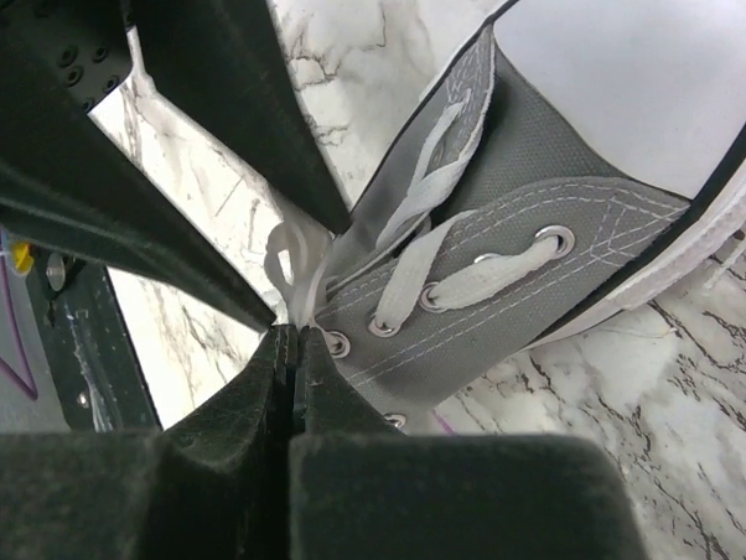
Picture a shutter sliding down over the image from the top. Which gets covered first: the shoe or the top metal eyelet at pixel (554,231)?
the shoe
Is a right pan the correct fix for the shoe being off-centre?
yes
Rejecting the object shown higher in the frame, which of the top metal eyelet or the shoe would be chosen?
the top metal eyelet
